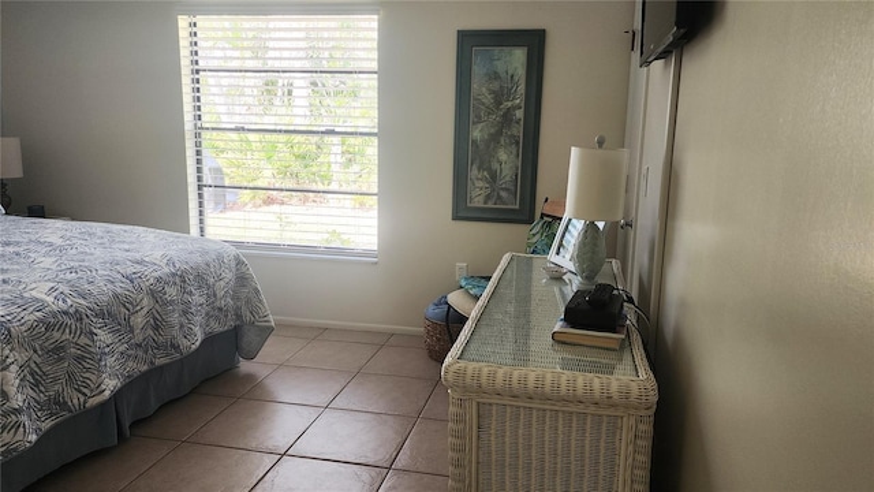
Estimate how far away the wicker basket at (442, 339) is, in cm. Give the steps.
Edge pixels: (442, 323), (442, 363)
Actual size ≈ 22.1 cm
Size in pixels = 363 − 323 = 40 px
Focal length ≈ 610 px
Distance from the camera = focal length × actual size ÷ size in pixels = 610 × 22.1 ÷ 40 = 337.0 cm
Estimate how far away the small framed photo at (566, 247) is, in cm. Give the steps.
Edge pixels: (570, 218), (561, 266)
Actual size ≈ 18.9 cm
Size in pixels = √((570 − 561)² + (266 − 218)²) = 49 px
Distance from the camera = focal length × actual size ÷ size in pixels = 610 × 18.9 ÷ 49 = 235.3 cm
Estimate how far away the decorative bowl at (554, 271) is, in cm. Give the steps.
Edge pixels: (542, 267), (565, 275)
Actual size ≈ 9.3 cm
Size in pixels = √((565 − 542)² + (275 − 267)²) = 24 px
Distance from the camera = focal length × actual size ÷ size in pixels = 610 × 9.3 ÷ 24 = 236.4 cm
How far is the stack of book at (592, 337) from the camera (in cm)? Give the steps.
Edge pixels: (551, 334), (625, 335)
Actual size ≈ 19.4 cm
Size in pixels = √((625 − 551)² + (335 − 334)²) = 74 px
Distance from the camera = focal length × actual size ÷ size in pixels = 610 × 19.4 ÷ 74 = 159.9 cm
